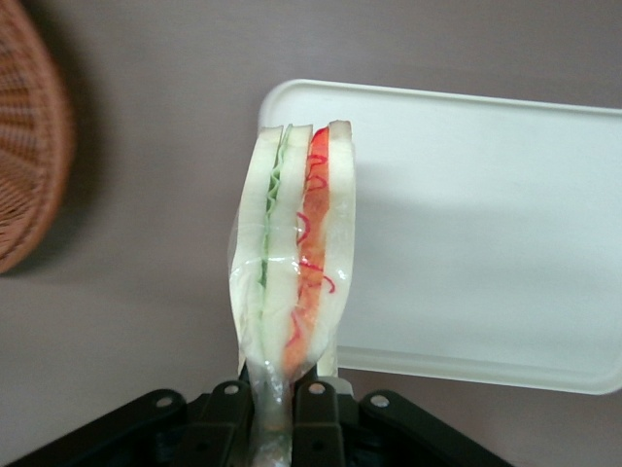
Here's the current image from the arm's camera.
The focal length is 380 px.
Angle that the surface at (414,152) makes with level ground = 0°
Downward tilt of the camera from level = 73°
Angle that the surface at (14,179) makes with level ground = 6°
